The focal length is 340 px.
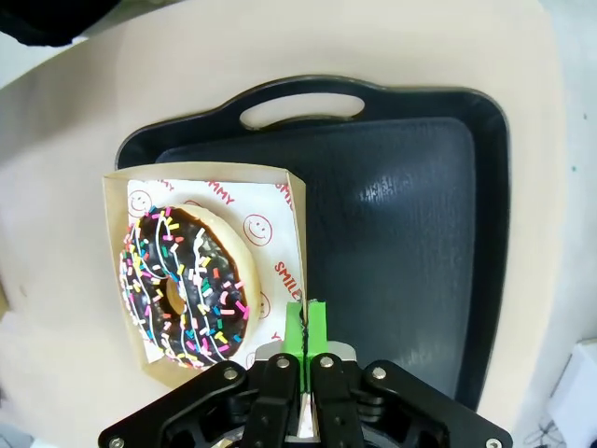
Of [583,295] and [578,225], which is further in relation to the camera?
[583,295]

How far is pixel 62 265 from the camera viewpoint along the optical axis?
0.292m

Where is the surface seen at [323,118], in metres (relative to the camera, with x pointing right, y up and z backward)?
(0.017, 0.078, -0.224)

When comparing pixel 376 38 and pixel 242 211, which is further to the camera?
pixel 376 38

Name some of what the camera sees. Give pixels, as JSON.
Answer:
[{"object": "box", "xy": [210, 176]}, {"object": "sprinkled donut", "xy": [183, 280]}]

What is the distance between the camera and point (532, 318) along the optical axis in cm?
26.4

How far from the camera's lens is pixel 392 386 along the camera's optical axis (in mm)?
89

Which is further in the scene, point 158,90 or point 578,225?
point 578,225

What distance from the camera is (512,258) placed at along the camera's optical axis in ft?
0.816

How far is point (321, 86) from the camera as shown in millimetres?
195

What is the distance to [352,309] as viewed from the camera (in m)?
0.269

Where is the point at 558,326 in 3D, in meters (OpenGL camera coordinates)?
(1.177, -0.432, -1.174)

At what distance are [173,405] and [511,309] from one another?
0.295 meters

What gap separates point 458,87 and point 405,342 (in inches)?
8.26

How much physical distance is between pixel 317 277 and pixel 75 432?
0.508 metres

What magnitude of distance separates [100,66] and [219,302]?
23.2 centimetres

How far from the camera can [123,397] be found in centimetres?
34.5

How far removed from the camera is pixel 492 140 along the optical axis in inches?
8.21
